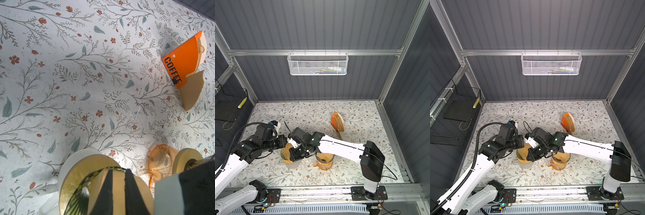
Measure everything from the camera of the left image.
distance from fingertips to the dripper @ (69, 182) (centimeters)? 10.6
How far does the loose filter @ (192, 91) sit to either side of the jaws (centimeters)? right: 23.5
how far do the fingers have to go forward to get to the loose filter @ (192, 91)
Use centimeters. 29.4
